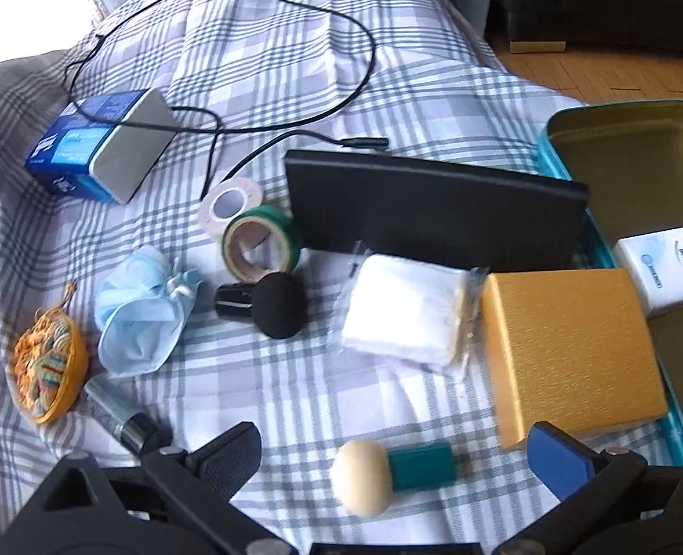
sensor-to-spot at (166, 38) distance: 479 millimeters
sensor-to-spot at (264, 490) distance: 211 millimeters
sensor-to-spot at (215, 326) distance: 275 millimeters
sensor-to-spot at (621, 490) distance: 63 millimeters
